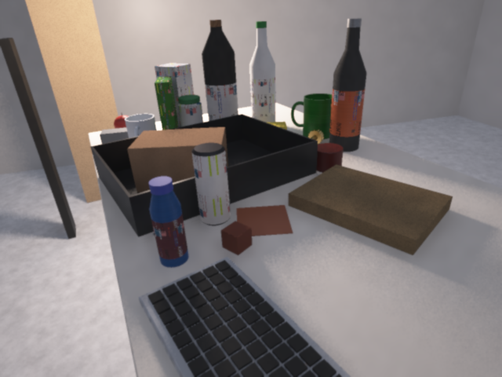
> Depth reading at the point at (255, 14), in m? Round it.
~2.94 meters
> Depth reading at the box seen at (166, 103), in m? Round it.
~0.90 meters
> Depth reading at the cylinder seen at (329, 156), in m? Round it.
~0.73 meters
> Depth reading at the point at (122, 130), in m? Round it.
~0.96 meters
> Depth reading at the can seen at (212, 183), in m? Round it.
~0.54 meters
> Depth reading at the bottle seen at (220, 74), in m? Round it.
~0.89 meters
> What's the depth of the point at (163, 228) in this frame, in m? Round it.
~0.46 meters
